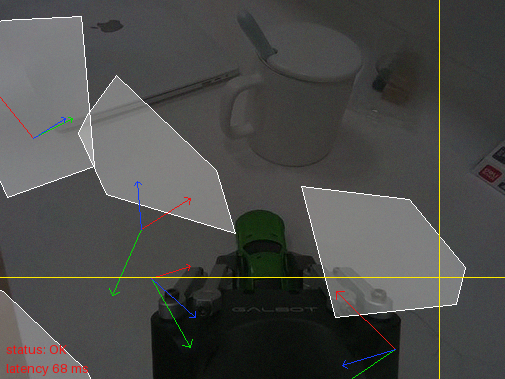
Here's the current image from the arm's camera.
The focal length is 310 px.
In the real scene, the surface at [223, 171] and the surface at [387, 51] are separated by 13 inches, point to point.
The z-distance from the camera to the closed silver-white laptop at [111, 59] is 14 inches.
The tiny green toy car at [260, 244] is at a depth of 8 inches.
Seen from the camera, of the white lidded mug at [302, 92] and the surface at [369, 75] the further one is the surface at [369, 75].
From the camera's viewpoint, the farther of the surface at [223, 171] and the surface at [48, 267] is the surface at [223, 171].
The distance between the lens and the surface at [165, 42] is 15 inches.
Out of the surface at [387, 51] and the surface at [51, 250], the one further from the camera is the surface at [387, 51].
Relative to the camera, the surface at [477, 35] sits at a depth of 16 inches.
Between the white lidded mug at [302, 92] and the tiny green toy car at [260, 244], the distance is 5 inches.
